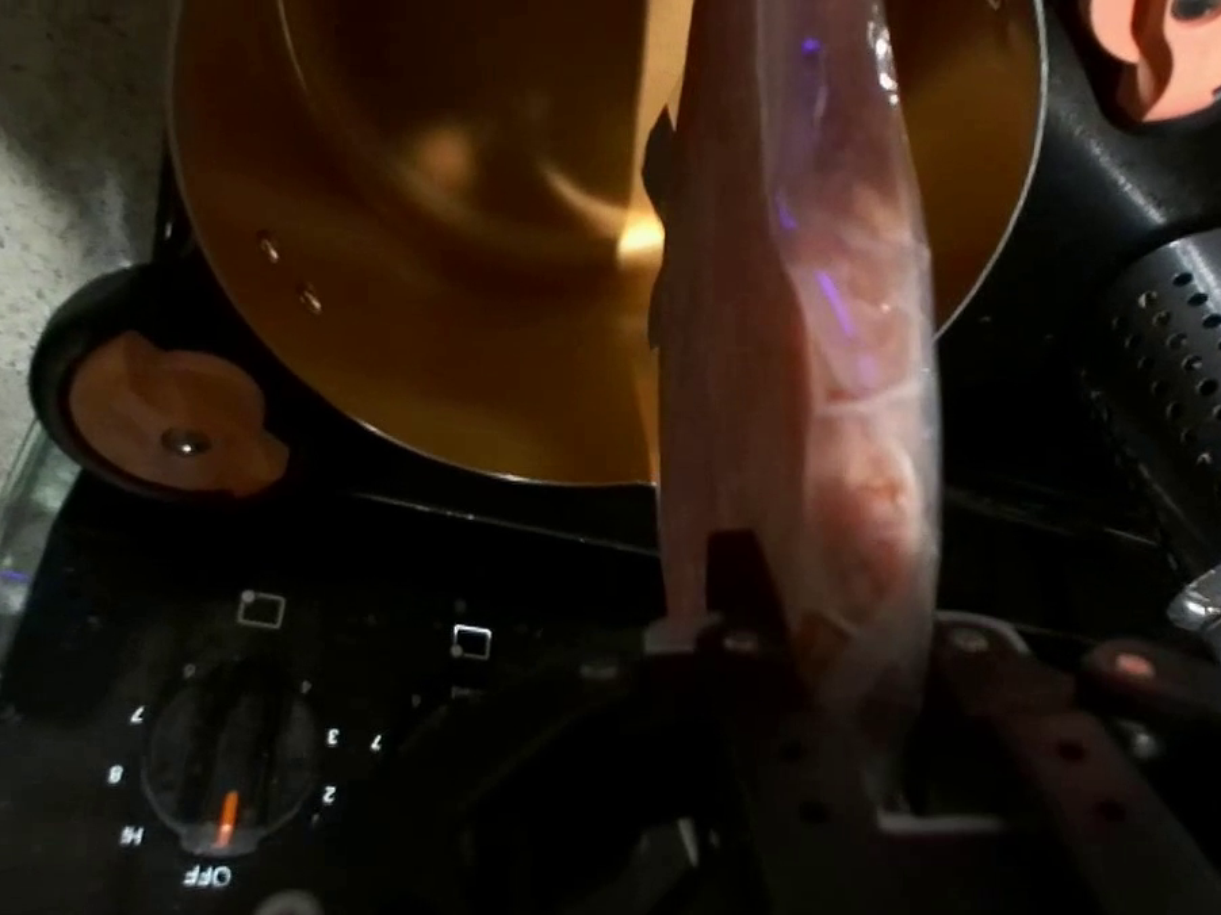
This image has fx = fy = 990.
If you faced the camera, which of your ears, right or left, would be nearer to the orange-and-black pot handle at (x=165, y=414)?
Right.
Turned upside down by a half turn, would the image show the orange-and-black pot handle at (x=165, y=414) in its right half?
Yes.
